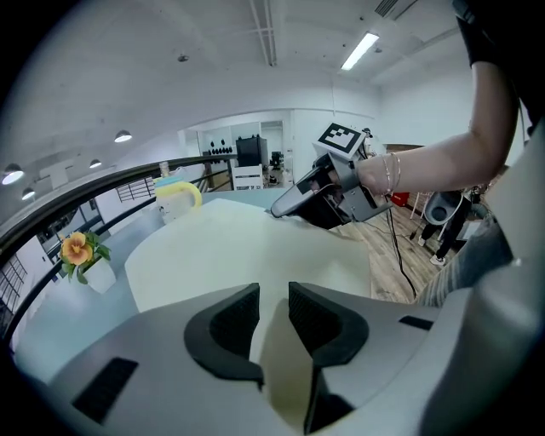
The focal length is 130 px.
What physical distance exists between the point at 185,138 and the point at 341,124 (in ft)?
17.49

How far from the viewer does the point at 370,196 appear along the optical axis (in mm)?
162

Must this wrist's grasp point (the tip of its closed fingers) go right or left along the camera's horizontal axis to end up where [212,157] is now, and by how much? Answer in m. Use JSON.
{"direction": "left", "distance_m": 0.757}

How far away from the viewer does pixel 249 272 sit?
0.454 feet

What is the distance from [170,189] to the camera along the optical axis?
1.120 ft

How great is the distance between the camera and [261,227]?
7.61 inches

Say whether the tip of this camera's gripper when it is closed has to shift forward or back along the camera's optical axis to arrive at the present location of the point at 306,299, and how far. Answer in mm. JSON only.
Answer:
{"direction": "back", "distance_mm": 25}

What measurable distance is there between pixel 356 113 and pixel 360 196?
13.847 ft

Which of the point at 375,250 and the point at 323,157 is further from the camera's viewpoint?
the point at 375,250

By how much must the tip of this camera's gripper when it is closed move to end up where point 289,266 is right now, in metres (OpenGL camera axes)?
(0.011, -0.001, -0.031)

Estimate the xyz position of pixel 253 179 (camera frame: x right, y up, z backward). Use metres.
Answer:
(-0.231, 0.481, -1.487)

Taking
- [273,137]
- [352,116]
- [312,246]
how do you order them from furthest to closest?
[273,137] > [352,116] > [312,246]

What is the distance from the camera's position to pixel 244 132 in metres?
4.29

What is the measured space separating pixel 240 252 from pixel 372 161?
9.13 inches

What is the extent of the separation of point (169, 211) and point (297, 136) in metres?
3.58

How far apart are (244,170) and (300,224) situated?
4.742 ft

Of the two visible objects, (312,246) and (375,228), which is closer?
(312,246)

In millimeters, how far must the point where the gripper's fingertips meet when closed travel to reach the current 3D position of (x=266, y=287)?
28

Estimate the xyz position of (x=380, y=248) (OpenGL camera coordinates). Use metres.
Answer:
(1.304, -0.350, -1.277)

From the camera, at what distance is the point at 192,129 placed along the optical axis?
370.7 cm

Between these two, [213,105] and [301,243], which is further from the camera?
[213,105]

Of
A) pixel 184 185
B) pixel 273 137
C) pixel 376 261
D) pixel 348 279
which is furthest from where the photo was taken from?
pixel 273 137

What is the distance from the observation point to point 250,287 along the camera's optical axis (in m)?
0.10

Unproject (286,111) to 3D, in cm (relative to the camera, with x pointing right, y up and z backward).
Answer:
(39.2, 307.2, -299.7)

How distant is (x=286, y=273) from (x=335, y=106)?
415.1 cm

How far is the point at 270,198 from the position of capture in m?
0.58

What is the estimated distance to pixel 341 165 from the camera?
155 mm
